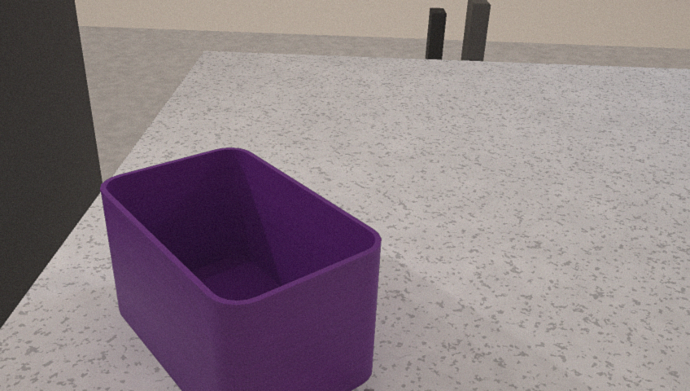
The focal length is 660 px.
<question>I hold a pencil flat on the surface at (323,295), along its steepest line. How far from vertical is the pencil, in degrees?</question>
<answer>0</answer>
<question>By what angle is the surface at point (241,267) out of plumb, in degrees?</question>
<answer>90</answer>
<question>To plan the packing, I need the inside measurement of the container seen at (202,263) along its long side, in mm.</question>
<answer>235</answer>
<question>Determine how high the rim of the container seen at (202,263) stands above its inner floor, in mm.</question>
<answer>133</answer>
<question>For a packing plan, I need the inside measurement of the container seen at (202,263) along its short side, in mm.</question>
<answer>146</answer>
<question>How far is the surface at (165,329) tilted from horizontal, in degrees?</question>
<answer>90</answer>
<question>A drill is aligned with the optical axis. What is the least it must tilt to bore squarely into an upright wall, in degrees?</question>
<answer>28</answer>
